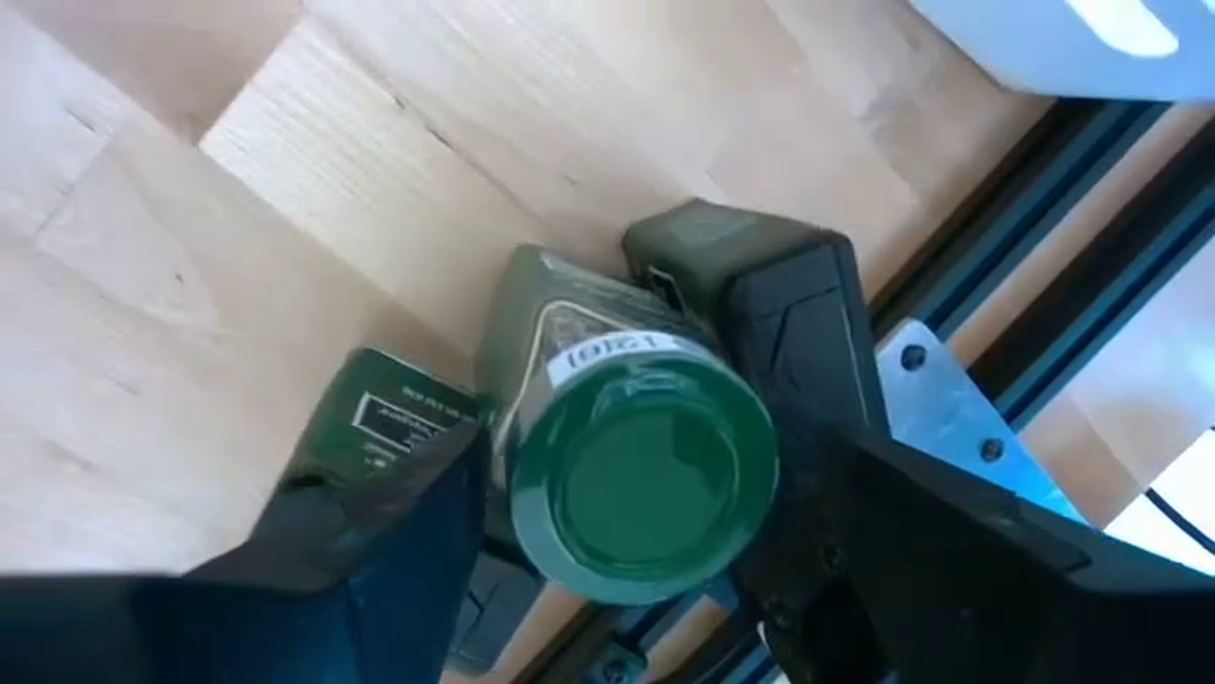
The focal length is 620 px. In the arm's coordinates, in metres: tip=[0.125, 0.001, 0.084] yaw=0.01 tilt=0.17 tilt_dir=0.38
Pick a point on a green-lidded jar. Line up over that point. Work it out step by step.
Green-lidded jar: pixel (646, 474)
Where the gripper would land: (664, 441)
Error right in the picture ≈ -0.006 m
Error up in the picture ≈ 0.002 m
Picture right, in the arm's axes = (cos(yaw), sin(yaw)) = (cos(0.01), sin(0.01)) = (1.000, 0.010)
Picture up, in the arm's axes = (-sin(yaw), cos(yaw)) = (-0.010, 1.000)
Move = error right × picture right + error up × picture up = -0.006 × (1.000, 0.010) + 0.002 × (-0.010, 1.000) = (-0.006, 0.002) m
Goal = tip + move = (0.125, 0.001) + (-0.006, 0.002) = (0.119, 0.003) m
Distance to move = √((-0.006)² + 0.002²) = 0.006 m
Lined up before moving (within 0.02 m)? 0.006 < 0.02, so yes
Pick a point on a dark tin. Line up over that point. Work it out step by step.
Dark tin: pixel (390, 418)
Where the gripper would land: (664, 441)
Error right in the picture ≈ -0.057 m
Error up in the picture ≈ -0.017 m (measured in the arm's xy plane; from this camera angle, the point appears above the landing spot)
Picture right, in the arm's axes = (cos(yaw), sin(yaw)) = (cos(0.01), sin(0.01)) = (1.000, 0.010)
Picture up, in the arm's axes = (-sin(yaw), cos(yaw)) = (-0.010, 1.000)
Move = error right × picture right + error up × picture up = -0.057 × (1.000, 0.010) + (-0.017) × (-0.010, 1.000) = (-0.057, -0.018) m
Goal = tip + move = (0.125, 0.001) + (-0.057, -0.018) = (0.068, -0.017) m
Distance to move = √((-0.057)² + (-0.018)²) = 0.060 m
Lined up before moving (within 0.02 m)? 0.060 ≥ 0.02, so no
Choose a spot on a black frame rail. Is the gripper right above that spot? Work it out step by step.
Black frame rail: pixel (1035, 333)
Where the gripper would land: (664, 441)
Error right in the picture ≈ 0.163 m
Error up in the picture ≈ -0.014 m (measured in the arm's xy plane; from this camera angle, the point appears above the landing spot)
Picture right, in the arm's axes = (cos(yaw), sin(yaw)) = (cos(0.01), sin(0.01)) = (1.000, 0.010)
Picture up, in the arm's axes = (-sin(yaw), cos(yaw)) = (-0.010, 1.000)
Move = error right × picture right + error up × picture up = 0.163 × (1.000, 0.010) + (-0.014) × (-0.010, 1.000) = (0.163, -0.012) m
Goal = tip + move = (0.125, 0.001) + (0.163, -0.012) = (0.288, -0.011) m
Distance to move = √(0.163² + (-0.012)²) = 0.163 m
Lined up (within 0.02 m)? 0.163 ≥ 0.02, so no
